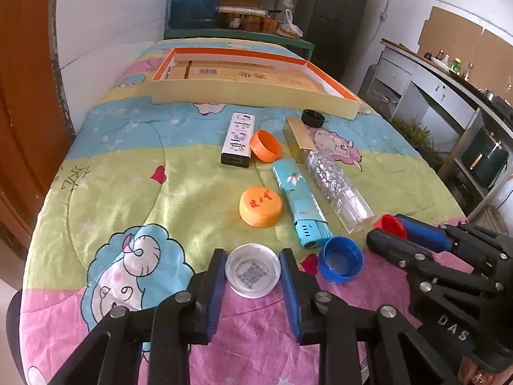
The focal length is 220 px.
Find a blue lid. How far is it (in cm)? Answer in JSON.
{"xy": [340, 258], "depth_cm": 13.9}
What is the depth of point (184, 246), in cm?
12.9
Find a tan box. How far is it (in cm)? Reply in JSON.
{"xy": [299, 139], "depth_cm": 20.2}
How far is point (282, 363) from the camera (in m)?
0.091
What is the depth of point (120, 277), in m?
0.105
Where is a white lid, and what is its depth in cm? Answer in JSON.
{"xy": [251, 267], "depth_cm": 11.4}
